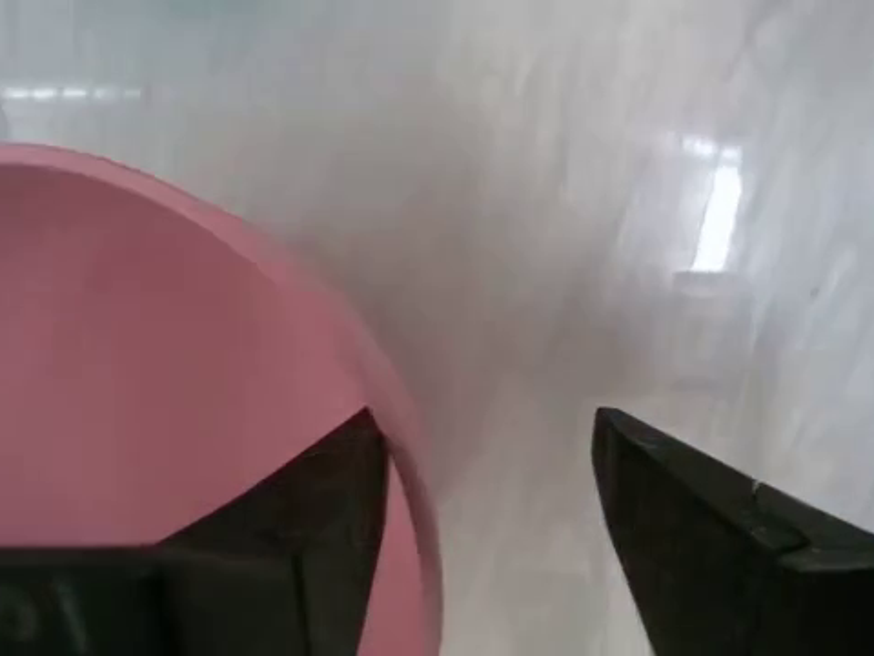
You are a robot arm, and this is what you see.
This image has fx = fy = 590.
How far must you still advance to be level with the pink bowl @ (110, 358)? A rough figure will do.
4cm.
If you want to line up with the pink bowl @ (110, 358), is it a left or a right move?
Left.
